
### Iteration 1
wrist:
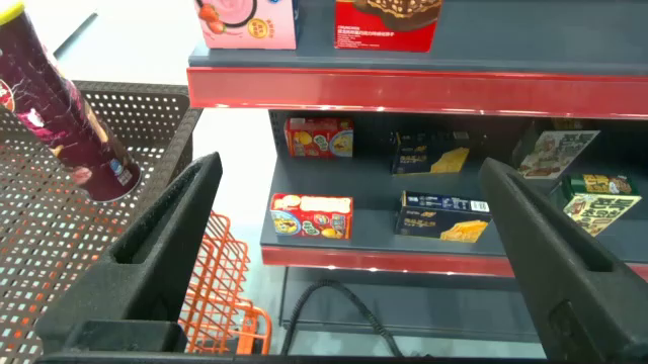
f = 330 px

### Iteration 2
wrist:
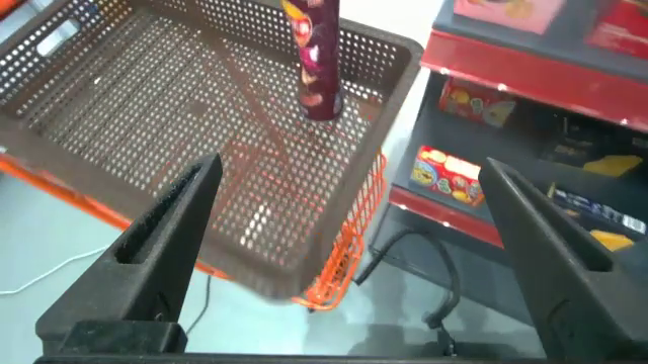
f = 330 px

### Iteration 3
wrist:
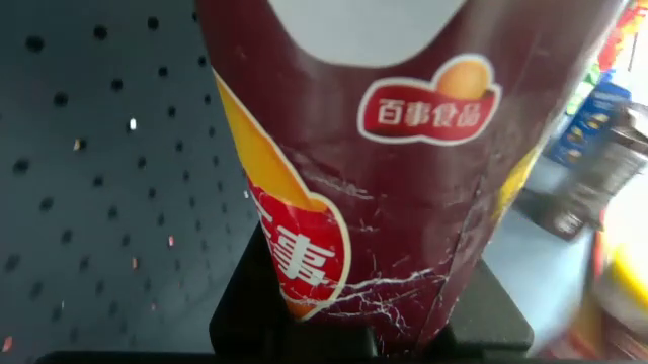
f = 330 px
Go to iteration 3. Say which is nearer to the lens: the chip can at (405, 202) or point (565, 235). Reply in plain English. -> Between the chip can at (405, 202) and point (565, 235), the lens is nearest to the chip can at (405, 202).
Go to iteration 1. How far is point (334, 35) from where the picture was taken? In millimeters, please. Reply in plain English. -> Point (334, 35) appears at a camera distance of 321 millimeters.
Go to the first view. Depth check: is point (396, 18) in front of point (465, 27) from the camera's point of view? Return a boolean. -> true
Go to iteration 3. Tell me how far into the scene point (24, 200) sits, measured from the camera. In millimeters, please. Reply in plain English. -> The distance from the camera to point (24, 200) is 131 millimeters.
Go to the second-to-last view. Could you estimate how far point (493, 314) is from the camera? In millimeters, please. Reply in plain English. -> From the lens, point (493, 314) is about 898 millimeters away.
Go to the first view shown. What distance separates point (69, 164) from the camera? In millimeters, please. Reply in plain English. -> Point (69, 164) lies at roughly 313 millimeters from the camera.
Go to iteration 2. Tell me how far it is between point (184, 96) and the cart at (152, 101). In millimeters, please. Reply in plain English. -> The Euclidean distance from point (184, 96) to the cart at (152, 101) measures 46 millimeters.
